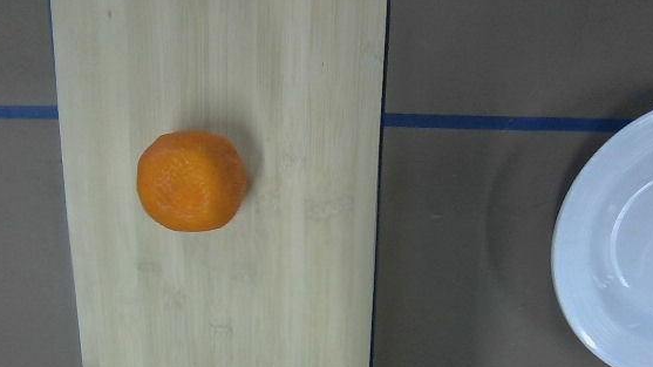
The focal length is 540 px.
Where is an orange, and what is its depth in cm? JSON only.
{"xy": [192, 179], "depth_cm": 35.7}
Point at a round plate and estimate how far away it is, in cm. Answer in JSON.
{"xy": [624, 236], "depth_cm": 42.6}
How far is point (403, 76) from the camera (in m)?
0.405
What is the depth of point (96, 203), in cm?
43.2
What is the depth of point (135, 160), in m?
0.422
